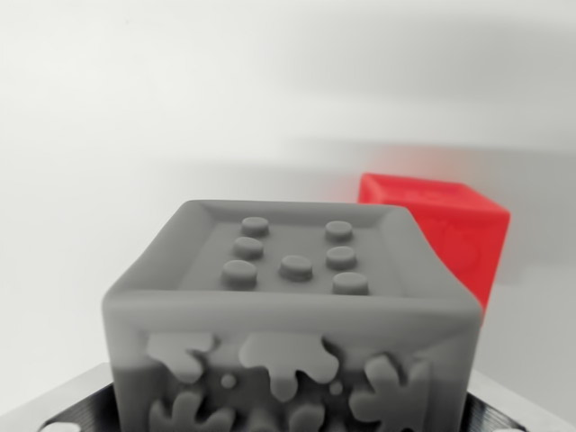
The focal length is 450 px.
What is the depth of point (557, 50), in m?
0.218
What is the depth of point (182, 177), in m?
0.235
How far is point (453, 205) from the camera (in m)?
0.191
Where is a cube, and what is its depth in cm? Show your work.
Position in the image: (283, 317)
Opposite edges: (103, 316), (481, 316)
Apparent span = 481 - 103 = 378 px
Actual span ≈ 5.9 cm
Depth = focal length * actual span / apparent span = 450 * 5.9 / 378 = 7.0 cm
